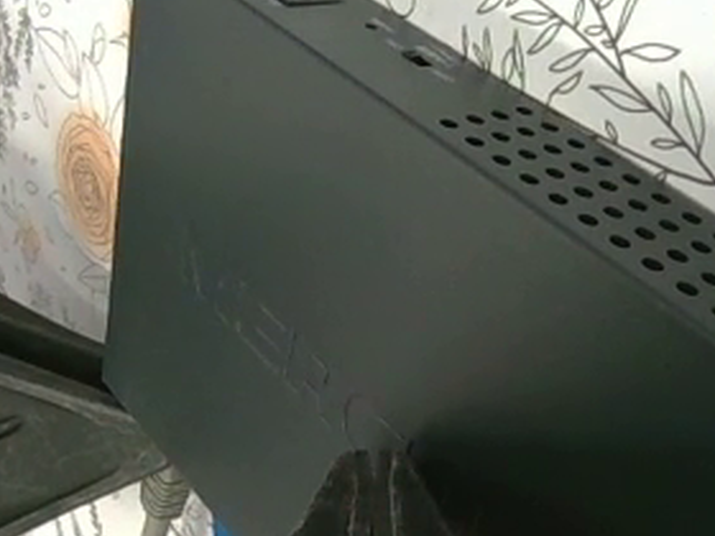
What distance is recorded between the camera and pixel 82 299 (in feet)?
0.94

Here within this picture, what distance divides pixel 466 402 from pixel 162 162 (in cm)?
7.9

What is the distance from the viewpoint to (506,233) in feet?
0.40

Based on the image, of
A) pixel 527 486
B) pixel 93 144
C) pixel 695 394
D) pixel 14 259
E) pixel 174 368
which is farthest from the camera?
pixel 14 259

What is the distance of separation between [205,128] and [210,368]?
0.04 meters

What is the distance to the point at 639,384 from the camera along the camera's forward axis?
0.366 ft

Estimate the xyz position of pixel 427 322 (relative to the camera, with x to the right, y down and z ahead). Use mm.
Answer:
(10, 8, 137)

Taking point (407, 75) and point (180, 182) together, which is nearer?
point (407, 75)

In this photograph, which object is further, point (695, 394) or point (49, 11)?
point (49, 11)

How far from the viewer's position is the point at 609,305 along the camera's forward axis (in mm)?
113

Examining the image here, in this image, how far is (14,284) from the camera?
0.33 metres

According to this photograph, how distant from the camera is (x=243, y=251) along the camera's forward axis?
16.9 centimetres

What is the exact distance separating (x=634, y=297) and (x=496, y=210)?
0.070ft

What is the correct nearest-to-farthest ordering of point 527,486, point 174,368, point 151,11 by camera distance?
point 527,486 → point 151,11 → point 174,368

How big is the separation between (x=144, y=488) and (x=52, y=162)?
0.09 metres

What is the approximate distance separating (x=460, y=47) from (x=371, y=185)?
30 mm

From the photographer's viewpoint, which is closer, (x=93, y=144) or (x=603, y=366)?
(x=603, y=366)

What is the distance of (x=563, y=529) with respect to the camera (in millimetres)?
124

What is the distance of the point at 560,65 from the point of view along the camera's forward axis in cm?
14.2

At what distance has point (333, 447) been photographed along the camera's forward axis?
161 millimetres

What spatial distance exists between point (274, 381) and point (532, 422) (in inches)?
2.26

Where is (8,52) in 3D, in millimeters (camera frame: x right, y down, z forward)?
(-98, -60, 289)

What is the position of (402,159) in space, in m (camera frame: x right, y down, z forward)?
(0.006, -0.014, 0.135)
